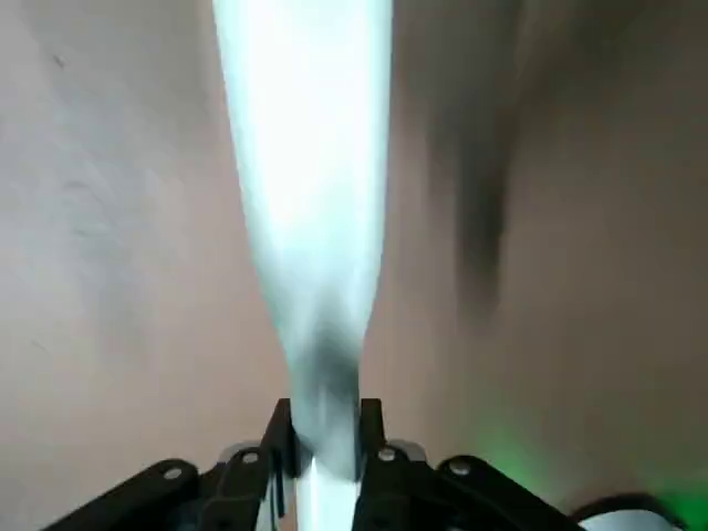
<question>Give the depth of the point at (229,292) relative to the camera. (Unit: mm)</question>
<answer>approx. 288mm</answer>
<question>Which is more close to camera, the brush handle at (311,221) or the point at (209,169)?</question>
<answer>the brush handle at (311,221)</answer>
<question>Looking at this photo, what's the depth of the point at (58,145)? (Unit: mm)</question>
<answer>approx. 234mm</answer>
